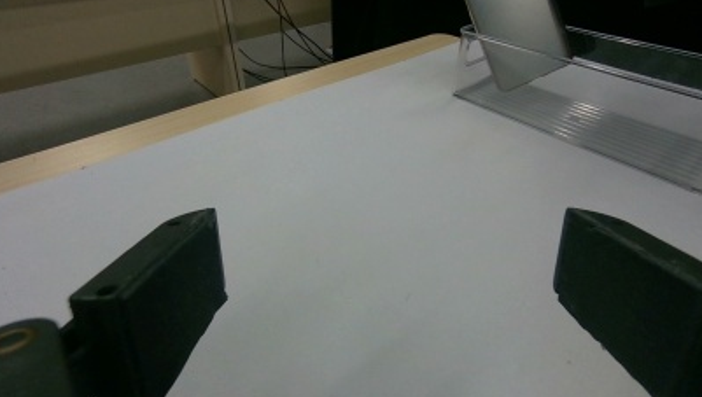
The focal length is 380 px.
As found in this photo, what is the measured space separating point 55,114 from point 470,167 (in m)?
2.138

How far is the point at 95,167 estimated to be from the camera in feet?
1.089

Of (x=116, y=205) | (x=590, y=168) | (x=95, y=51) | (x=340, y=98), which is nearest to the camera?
(x=116, y=205)

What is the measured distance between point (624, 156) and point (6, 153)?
203.1cm

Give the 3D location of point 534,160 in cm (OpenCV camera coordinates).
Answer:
(17.1, -3.6, 34.8)

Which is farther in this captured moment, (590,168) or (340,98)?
(340,98)

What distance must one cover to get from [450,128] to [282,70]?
1901mm

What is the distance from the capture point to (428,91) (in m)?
0.463

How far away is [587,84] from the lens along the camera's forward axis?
0.363m

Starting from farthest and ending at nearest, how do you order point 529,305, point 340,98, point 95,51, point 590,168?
1. point 95,51
2. point 340,98
3. point 590,168
4. point 529,305

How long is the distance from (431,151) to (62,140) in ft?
6.026

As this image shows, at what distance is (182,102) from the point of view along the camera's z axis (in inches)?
76.19

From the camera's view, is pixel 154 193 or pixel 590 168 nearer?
pixel 154 193

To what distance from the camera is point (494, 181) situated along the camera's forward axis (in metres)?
0.322

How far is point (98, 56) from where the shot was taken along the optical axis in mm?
1373

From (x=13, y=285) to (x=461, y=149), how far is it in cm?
35.0

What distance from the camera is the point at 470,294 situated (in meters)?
0.230

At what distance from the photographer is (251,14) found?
158.3 centimetres

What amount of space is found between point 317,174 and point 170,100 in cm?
191.8

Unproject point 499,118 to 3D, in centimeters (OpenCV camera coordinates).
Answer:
(16.3, -8.8, 41.1)

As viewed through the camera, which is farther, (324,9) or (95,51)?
(324,9)

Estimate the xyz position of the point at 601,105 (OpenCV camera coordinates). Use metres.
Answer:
(0.249, -0.092, 0.369)

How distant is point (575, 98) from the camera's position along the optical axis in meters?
0.384
